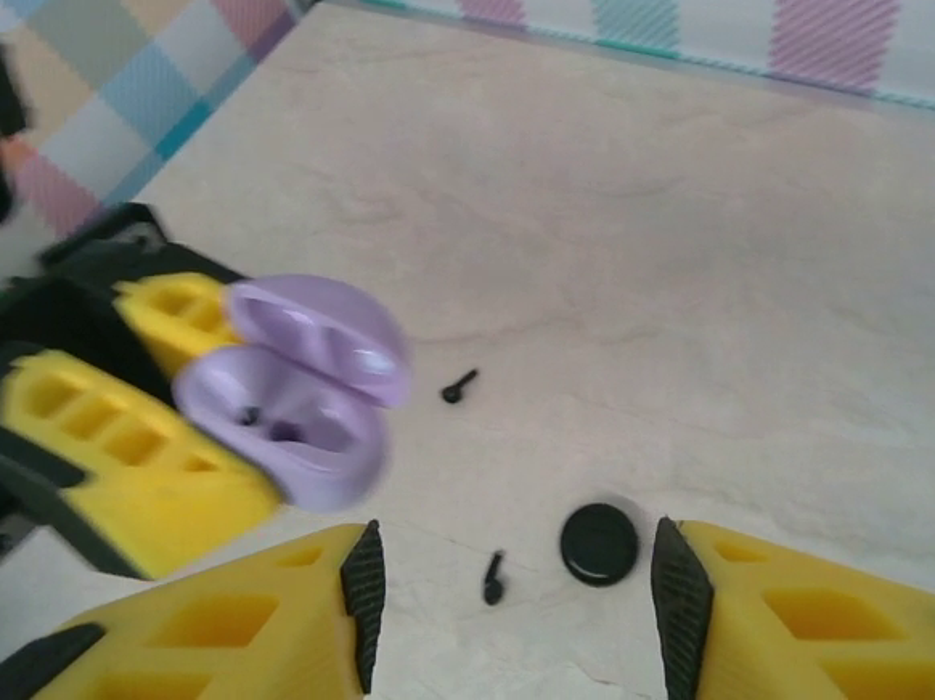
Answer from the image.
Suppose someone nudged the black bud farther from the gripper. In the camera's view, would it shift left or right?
left

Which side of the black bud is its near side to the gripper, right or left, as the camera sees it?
right

